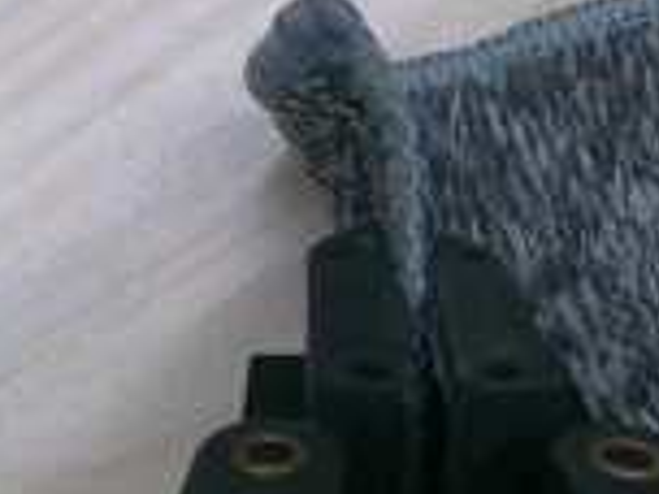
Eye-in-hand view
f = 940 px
Q: please estimate depth for point (431, 101)
A) 7 centimeters
B) 11 centimeters
A: B)
Q: Tell me the distance from the camera to point (67, 171).
A) 114 centimeters
B) 12 centimeters
C) 54 centimeters
D) 26 centimeters
A: B)
Q: What is the depth value of point (314, 192)?
A) 26 centimeters
B) 12 centimeters
A: B)
